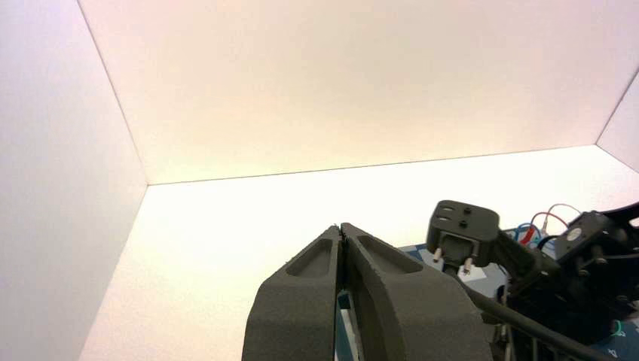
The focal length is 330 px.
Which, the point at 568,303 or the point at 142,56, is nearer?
the point at 568,303

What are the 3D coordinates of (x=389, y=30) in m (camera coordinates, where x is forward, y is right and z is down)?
(0.605, 0.133, -0.283)

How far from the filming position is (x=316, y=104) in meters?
0.68

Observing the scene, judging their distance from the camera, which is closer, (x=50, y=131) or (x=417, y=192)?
(x=50, y=131)

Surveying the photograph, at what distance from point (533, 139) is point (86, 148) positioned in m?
0.95

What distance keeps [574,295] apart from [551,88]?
0.68 meters

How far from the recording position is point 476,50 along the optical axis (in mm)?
650

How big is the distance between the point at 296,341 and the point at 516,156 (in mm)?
904

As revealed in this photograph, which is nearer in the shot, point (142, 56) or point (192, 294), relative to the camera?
point (192, 294)

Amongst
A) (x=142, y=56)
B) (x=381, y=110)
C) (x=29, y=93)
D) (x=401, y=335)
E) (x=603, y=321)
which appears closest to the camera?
(x=401, y=335)

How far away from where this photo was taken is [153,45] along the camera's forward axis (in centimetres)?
56.9

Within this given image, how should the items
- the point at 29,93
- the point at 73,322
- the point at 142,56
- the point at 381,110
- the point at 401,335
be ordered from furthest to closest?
the point at 381,110 > the point at 142,56 > the point at 73,322 > the point at 29,93 > the point at 401,335

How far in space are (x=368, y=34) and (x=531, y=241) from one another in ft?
1.46

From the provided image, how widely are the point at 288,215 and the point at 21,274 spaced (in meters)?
0.40

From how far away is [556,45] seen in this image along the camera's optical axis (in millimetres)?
665

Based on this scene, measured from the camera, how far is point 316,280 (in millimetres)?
85

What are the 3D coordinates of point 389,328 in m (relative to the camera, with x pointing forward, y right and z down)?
(0.077, 0.017, 0.035)

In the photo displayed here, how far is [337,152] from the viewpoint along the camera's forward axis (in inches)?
29.64

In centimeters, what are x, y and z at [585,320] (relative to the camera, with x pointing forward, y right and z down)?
(22.2, 18.4, 9.6)

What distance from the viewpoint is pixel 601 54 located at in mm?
690

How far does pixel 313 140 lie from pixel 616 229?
564 millimetres

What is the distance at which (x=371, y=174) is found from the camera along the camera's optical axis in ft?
2.50

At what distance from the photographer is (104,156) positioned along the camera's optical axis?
1.844ft
